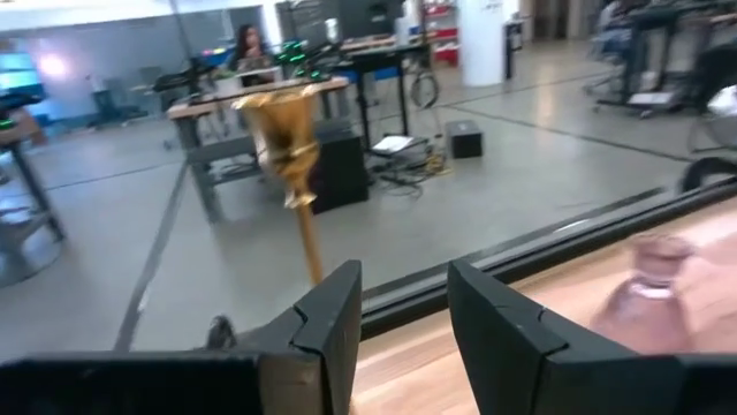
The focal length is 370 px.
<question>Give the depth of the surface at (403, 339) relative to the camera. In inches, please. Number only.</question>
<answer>12.7</answer>
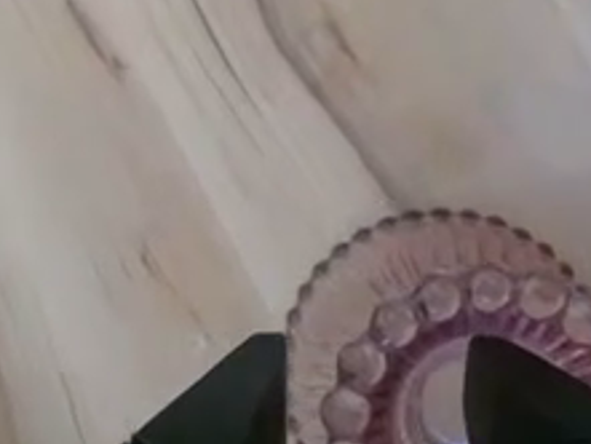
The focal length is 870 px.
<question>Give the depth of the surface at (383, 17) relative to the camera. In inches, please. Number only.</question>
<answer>8.0</answer>
